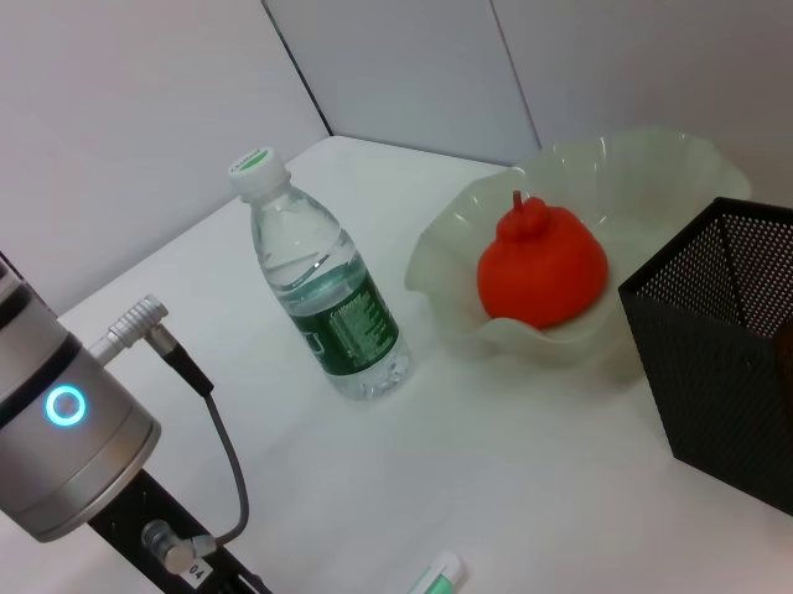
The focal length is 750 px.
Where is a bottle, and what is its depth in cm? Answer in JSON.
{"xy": [324, 297], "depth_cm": 45.3}
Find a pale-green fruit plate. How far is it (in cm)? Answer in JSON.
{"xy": [694, 168], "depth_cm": 47.8}
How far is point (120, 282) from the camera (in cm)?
84.9
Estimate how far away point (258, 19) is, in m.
0.88
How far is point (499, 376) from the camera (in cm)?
46.9
